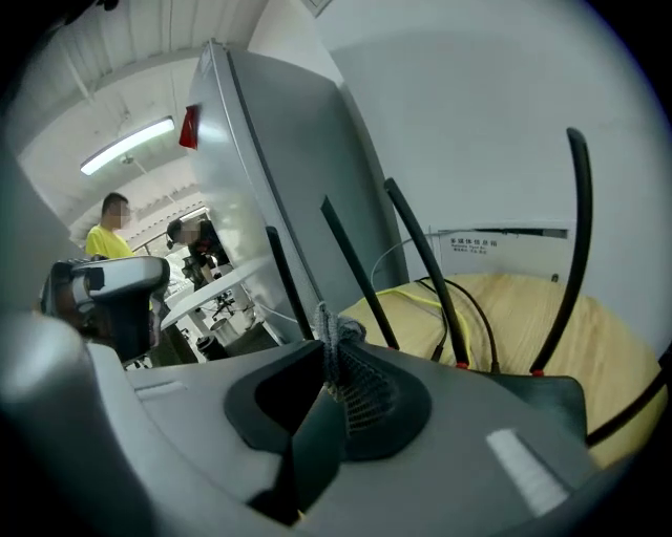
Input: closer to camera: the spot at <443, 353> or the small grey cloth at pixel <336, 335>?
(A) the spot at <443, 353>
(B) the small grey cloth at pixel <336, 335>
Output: (B)
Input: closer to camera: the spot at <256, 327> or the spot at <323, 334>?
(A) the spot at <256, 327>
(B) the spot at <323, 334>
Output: (B)
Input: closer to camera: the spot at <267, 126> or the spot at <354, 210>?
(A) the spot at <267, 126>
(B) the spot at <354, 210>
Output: (A)
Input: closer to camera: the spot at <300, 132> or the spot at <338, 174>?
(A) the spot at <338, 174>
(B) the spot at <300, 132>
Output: (B)
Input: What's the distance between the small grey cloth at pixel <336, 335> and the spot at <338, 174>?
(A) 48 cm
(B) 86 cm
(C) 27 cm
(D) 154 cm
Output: (A)
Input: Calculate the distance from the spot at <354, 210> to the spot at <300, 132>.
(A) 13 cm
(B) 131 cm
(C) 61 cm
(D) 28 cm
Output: (D)
